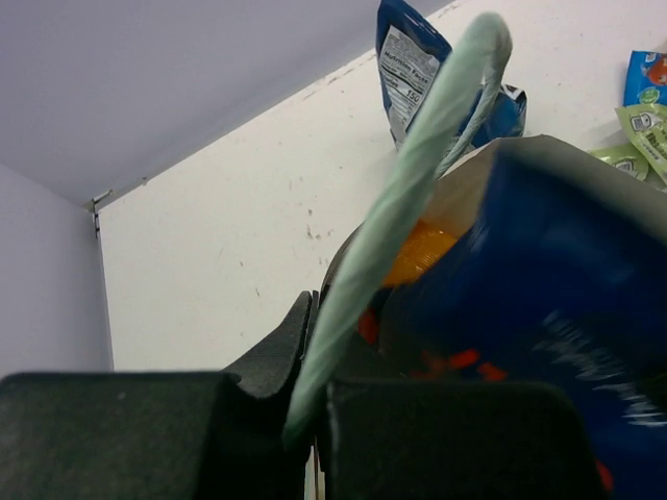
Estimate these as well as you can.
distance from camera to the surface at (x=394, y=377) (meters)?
~0.078 meters.
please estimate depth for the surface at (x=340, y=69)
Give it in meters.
~0.594 meters.
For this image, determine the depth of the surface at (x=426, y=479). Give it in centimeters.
~3.5 centimeters.
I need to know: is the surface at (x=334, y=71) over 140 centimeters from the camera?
No.
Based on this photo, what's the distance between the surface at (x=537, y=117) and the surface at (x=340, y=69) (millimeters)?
~286 millimeters.
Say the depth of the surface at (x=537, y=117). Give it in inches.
~18.0 inches.
